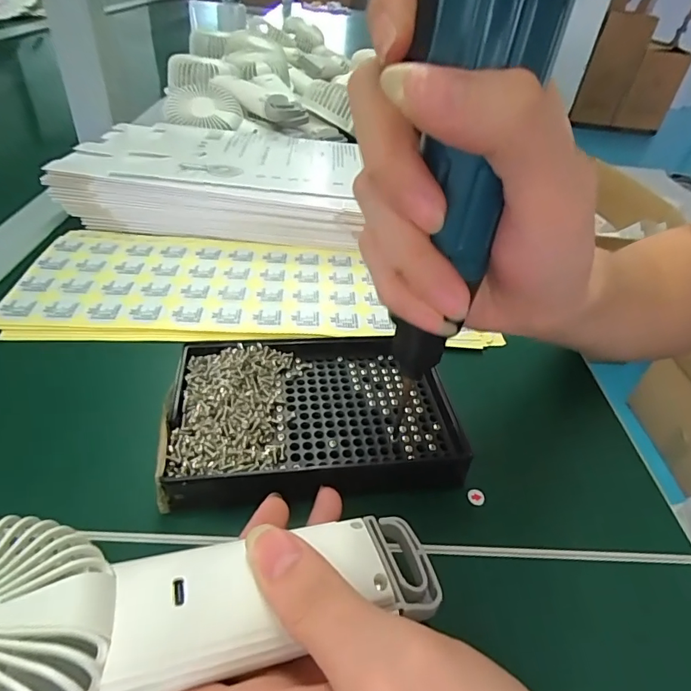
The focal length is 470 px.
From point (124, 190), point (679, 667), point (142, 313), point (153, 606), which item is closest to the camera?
point (153, 606)

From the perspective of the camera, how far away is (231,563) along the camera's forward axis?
15.4 centimetres

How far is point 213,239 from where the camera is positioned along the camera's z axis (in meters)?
0.39

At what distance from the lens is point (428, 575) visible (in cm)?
17.1

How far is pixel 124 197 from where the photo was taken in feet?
1.24

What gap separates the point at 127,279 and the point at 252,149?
184 mm

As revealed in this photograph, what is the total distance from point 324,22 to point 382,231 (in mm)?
2141

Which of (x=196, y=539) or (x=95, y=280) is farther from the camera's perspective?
(x=95, y=280)

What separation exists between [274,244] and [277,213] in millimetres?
27

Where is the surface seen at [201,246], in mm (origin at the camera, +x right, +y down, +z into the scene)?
(-115, -80, 380)

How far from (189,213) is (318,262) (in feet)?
0.37

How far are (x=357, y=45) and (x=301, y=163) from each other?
1.98m

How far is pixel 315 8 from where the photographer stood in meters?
1.86

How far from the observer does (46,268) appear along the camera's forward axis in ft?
1.09

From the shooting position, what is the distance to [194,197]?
0.37 m

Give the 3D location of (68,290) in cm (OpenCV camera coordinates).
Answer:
(-18.5, -3.7, 31.8)

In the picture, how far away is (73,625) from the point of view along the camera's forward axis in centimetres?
12.6

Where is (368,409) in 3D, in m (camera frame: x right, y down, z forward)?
(0.012, 0.033, 0.247)

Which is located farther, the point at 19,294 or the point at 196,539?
the point at 19,294

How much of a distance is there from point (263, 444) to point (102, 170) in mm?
283

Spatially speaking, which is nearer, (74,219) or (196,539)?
(196,539)

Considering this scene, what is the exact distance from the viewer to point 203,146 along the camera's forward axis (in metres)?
0.43

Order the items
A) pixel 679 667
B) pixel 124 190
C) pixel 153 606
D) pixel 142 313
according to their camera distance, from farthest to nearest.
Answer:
1. pixel 124 190
2. pixel 142 313
3. pixel 679 667
4. pixel 153 606
